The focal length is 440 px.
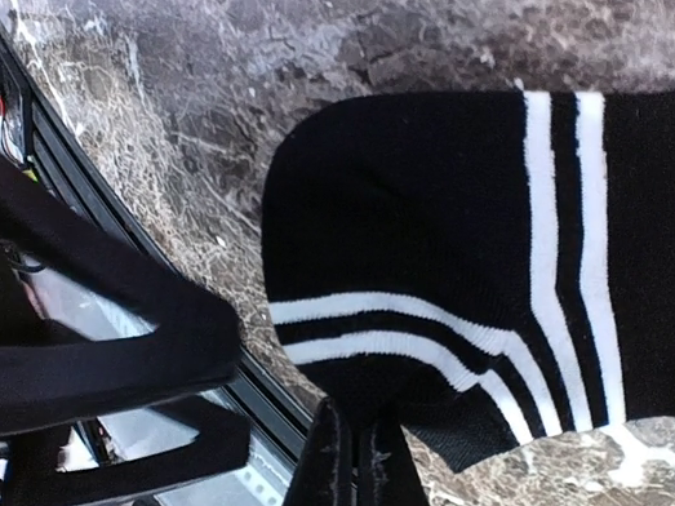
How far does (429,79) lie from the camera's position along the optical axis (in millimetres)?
94

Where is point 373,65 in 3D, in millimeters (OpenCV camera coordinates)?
(9, -46, 101)

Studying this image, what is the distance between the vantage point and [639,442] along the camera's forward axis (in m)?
0.09

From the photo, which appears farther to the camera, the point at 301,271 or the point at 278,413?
the point at 278,413

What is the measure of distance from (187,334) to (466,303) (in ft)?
0.17

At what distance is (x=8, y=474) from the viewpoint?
0.09 metres

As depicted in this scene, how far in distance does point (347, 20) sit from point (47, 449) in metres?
0.14

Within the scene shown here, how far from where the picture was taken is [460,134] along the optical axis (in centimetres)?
7.3

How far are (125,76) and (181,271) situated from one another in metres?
0.10

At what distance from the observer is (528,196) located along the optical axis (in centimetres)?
7.5

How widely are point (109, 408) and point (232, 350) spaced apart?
0.93 inches

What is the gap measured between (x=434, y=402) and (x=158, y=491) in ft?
0.24

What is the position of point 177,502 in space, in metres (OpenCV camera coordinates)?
(-0.191, 0.293, 0.441)

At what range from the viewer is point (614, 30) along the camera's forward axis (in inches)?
2.56

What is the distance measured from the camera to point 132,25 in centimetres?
16.0

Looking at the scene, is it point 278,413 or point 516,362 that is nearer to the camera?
point 516,362

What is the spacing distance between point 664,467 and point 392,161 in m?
0.11

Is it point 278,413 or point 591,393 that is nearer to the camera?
point 591,393

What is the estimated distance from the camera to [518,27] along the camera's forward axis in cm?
7.7

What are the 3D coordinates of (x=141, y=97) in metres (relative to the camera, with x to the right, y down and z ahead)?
(-0.086, -0.068, 0.173)

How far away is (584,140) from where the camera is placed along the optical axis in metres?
0.07
